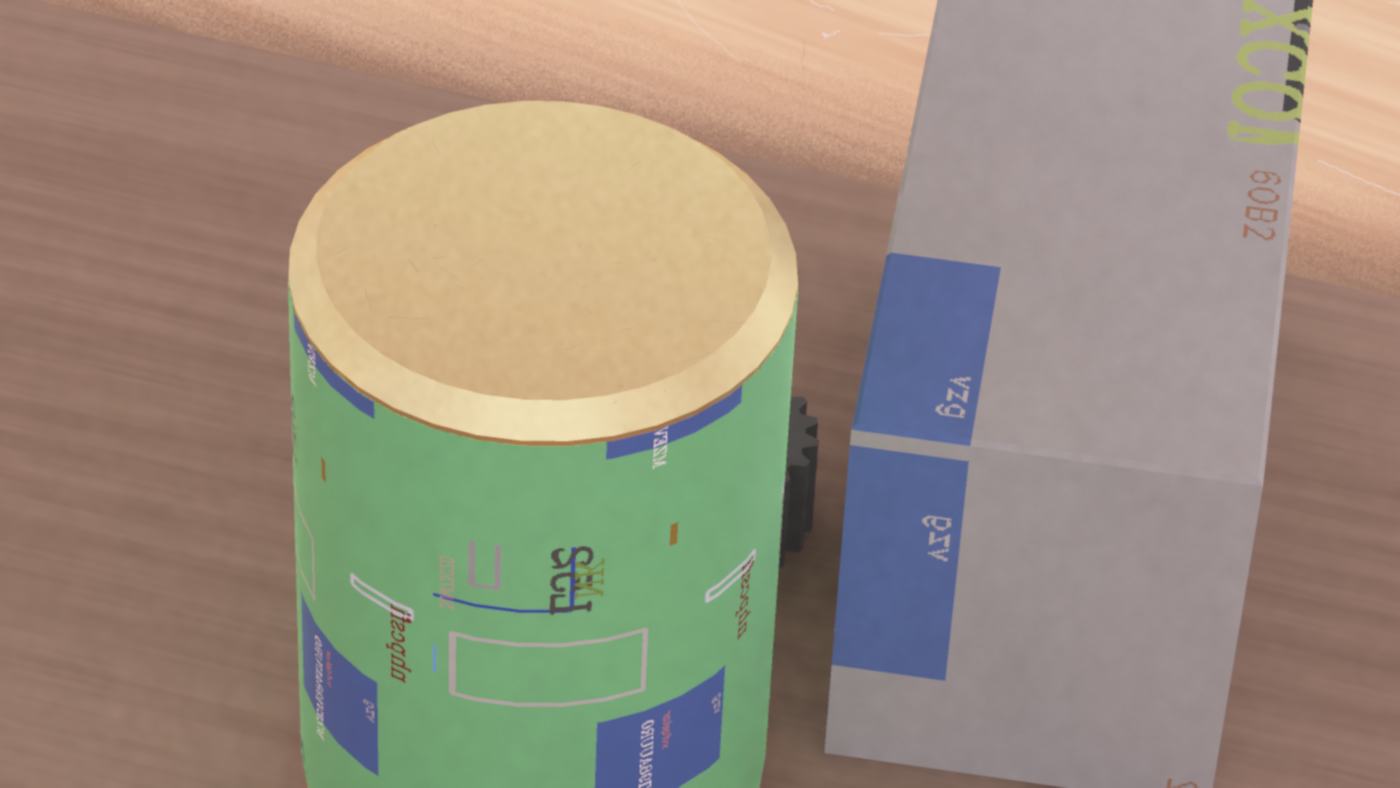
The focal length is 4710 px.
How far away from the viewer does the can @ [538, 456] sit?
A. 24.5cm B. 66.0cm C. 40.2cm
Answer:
B
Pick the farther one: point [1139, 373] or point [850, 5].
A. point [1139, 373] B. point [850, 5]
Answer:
B
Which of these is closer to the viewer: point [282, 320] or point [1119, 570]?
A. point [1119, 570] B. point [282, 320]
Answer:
A
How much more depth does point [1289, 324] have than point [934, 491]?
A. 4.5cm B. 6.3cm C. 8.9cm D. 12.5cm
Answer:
D
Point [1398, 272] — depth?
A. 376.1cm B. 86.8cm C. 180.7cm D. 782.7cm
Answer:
B
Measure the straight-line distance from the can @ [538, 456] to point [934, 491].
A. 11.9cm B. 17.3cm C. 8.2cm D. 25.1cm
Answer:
C
